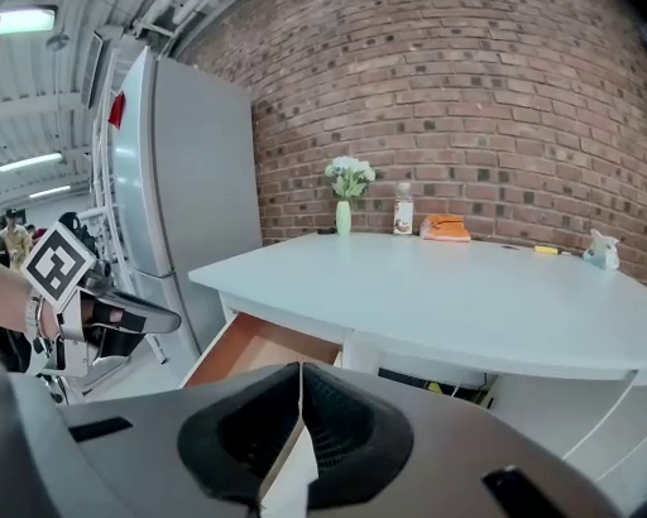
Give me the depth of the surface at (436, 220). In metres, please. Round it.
Roughly 0.59 m from the viewpoint.
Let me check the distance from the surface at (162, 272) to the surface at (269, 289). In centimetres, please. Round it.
That's roughly 51 cm.
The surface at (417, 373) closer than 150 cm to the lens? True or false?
true
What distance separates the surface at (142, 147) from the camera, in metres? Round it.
Its depth is about 0.39 m.
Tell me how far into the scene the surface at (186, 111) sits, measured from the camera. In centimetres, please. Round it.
Maybe 50 cm.
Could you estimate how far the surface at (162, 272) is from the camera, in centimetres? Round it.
About 50 cm from the camera.
